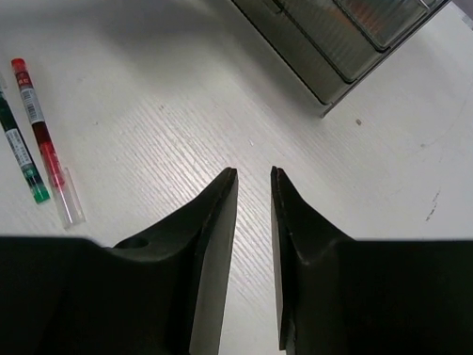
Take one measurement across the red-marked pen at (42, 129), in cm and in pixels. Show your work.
True size ≈ 14.1 cm
Opposite edges: (18, 58), (75, 224)
Apparent size = √((75 - 18)² + (224 - 58)²) = 176 px
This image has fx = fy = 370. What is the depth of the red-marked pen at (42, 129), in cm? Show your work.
Depth = focal length · true size / apparent size = 370 · 14.1 / 176 = 29.6 cm
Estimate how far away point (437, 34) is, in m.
0.433
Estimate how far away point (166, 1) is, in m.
0.353
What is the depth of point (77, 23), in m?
0.323
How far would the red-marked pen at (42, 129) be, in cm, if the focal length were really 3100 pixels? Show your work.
Depth = focal length · true size / apparent size = 3100 · 14.1 / 176 = 248.4 cm
